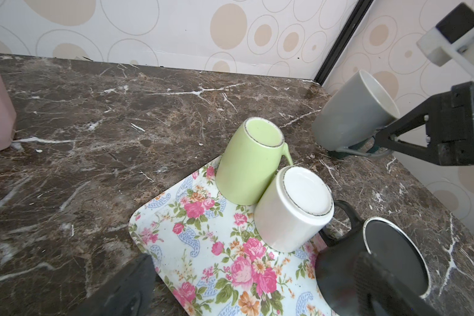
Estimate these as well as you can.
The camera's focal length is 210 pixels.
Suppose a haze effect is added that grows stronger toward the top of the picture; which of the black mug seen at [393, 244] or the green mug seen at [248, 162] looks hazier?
the green mug

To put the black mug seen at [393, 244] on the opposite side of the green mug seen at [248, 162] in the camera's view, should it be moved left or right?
left

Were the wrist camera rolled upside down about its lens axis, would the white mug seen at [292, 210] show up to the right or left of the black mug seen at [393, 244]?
right

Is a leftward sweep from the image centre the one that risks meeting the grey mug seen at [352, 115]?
no

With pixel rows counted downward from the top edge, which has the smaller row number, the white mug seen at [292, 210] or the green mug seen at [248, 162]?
the green mug

